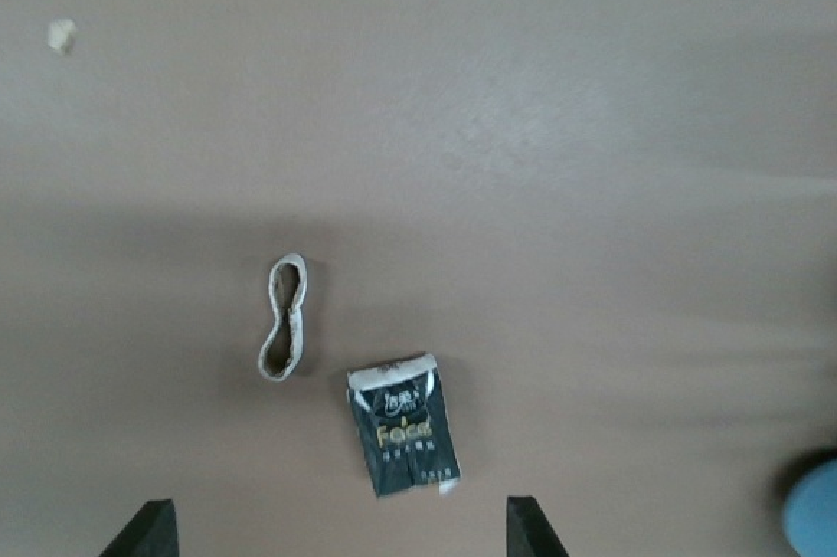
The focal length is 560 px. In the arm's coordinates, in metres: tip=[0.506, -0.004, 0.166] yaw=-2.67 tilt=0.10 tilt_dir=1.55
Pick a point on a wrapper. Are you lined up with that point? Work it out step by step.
Wrapper: pixel (405, 425)
Spot straight below the gripper: (372, 347)
Gap right in the image ≈ 0.019 m
Gap up in the image ≈ -0.035 m
Image right, in the arm's axes = (cos(yaw), sin(yaw)) = (cos(-2.67), sin(-2.67)) = (-0.891, -0.454)
Image up, in the arm's axes = (-sin(yaw), cos(yaw)) = (0.454, -0.891)
Move = gap right * image right + gap up * image up = 0.019 * (-0.891, -0.454) + (-0.035) * (0.454, -0.891) = (-0.033, 0.023) m
Target = tip + move = (0.506, -0.004) + (-0.033, 0.023) = (0.473, 0.019) m
Length of the move = sqrt((-0.033)^2 + 0.023^2) = 0.040 m
Lined up (within 0.02 m)? 0.040 >= 0.02, so no
